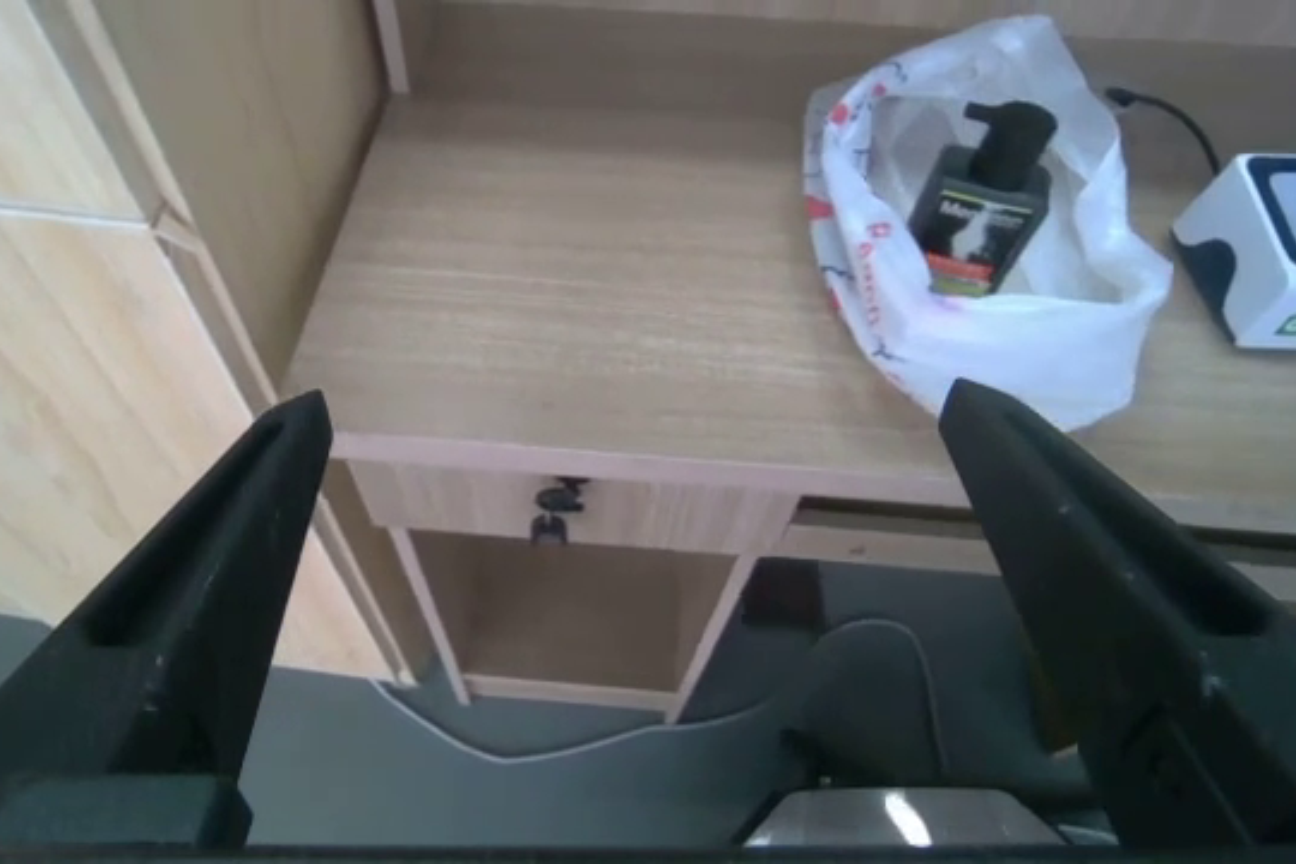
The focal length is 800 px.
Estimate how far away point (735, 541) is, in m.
0.556
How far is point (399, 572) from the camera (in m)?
0.876
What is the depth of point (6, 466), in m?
0.623
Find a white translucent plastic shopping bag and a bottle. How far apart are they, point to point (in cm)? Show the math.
White translucent plastic shopping bag: at (1047, 337), depth ≈ 40.0 cm
Bottle: at (982, 202), depth ≈ 43.6 cm
Difference across the image ≈ 8.0 cm
Depth difference = 43.6 - 40.0 = 3.6 cm
Total distance = √(difference across the image² + depth difference²) = √(8.0² + 3.6²) = 8.8 cm
